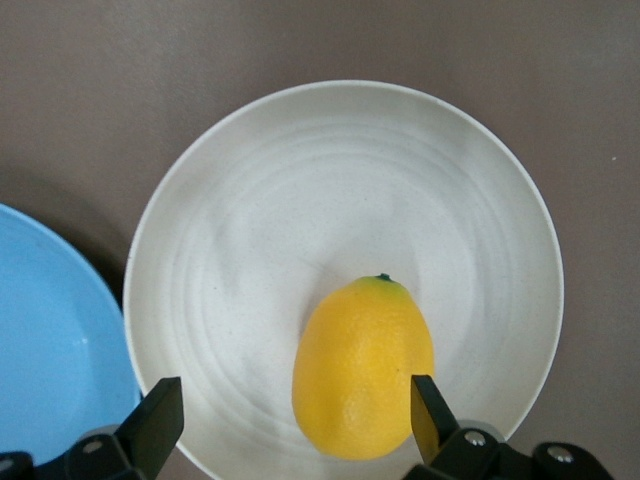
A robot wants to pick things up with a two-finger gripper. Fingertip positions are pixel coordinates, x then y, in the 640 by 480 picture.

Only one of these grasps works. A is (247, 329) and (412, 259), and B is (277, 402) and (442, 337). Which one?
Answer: B

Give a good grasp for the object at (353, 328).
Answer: [[288, 318], [422, 400]]

